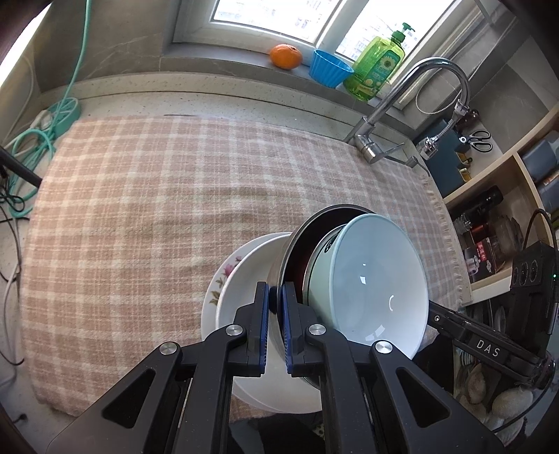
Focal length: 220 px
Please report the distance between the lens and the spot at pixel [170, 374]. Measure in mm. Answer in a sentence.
The camera is separated from the spot at pixel [170, 374] by 52 millimetres.
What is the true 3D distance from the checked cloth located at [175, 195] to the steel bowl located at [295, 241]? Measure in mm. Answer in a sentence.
From the checked cloth located at [175, 195] to the steel bowl located at [295, 241] it is 180 millimetres.
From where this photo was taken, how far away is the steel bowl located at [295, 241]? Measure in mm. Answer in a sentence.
From where the picture was taken, the steel bowl located at [295, 241] is about 129 millimetres away.
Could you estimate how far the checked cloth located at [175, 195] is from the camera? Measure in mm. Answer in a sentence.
The checked cloth located at [175, 195] has a depth from the camera of 238 millimetres.
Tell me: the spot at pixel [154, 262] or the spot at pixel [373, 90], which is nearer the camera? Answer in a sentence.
Of the spot at pixel [154, 262] and the spot at pixel [373, 90], nearest the camera position is the spot at pixel [154, 262].
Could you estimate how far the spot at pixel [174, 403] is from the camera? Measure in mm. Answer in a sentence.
Judging by eye, the spot at pixel [174, 403] is 48 millimetres from the camera.
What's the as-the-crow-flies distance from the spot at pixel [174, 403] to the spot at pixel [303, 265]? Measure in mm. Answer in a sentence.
The segment joining the spot at pixel [174, 403] and the spot at pixel [303, 265] has a length of 103 millimetres.
